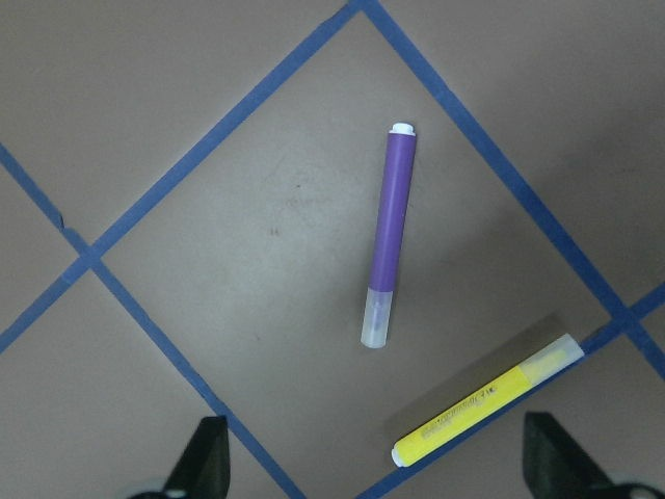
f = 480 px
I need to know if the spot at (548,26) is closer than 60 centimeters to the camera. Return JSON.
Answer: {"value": true}
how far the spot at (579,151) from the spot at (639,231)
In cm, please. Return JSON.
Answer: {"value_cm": 5.8}
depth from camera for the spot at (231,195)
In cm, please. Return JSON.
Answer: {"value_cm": 30.3}
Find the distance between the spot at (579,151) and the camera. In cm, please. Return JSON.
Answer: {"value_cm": 27.3}
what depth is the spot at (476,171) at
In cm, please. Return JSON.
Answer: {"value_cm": 28.2}
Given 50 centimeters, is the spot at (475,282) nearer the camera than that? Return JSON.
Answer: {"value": true}
